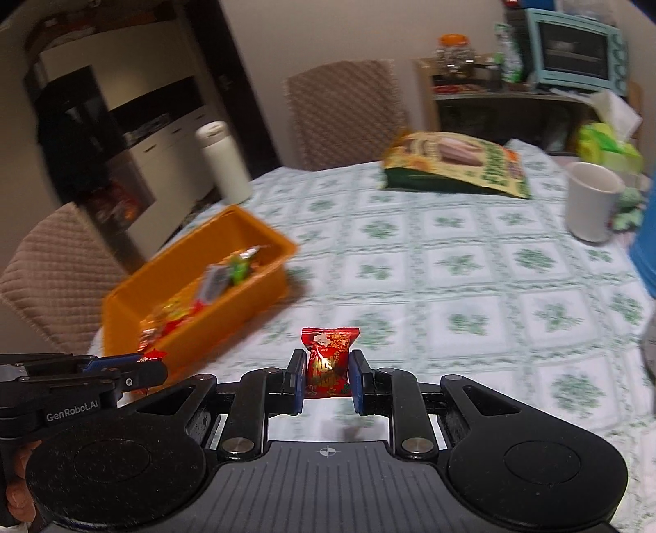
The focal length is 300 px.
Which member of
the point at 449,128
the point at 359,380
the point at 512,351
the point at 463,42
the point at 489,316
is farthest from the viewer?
the point at 449,128

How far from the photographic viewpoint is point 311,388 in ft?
0.45

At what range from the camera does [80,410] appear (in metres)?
0.11

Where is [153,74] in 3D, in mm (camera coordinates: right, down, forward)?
(-1506, -1816, 1874)

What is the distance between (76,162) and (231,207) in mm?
1993

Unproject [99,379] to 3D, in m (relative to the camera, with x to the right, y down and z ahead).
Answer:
(-0.134, 0.056, 0.137)

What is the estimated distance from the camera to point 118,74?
1530 mm

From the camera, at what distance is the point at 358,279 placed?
0.36 metres

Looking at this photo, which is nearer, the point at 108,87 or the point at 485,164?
the point at 485,164

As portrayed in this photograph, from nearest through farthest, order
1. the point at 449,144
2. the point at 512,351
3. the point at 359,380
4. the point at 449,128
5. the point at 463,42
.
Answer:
the point at 359,380 < the point at 512,351 < the point at 449,144 < the point at 463,42 < the point at 449,128

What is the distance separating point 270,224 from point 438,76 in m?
0.94

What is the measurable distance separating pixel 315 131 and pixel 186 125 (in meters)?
1.97

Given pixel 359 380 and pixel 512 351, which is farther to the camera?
pixel 512 351

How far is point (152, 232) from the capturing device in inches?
81.13

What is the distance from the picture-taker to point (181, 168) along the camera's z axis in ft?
7.65

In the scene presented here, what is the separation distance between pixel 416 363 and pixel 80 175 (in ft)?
7.66

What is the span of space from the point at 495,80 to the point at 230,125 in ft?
9.42

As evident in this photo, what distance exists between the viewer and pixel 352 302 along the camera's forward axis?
34.0cm

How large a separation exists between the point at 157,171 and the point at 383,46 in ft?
6.36

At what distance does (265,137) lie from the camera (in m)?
2.90

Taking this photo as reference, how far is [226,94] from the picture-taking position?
8.670ft

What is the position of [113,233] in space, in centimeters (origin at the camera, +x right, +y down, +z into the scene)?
(-162.9, -37.8, 190.8)

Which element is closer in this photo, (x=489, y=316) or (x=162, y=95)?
(x=489, y=316)
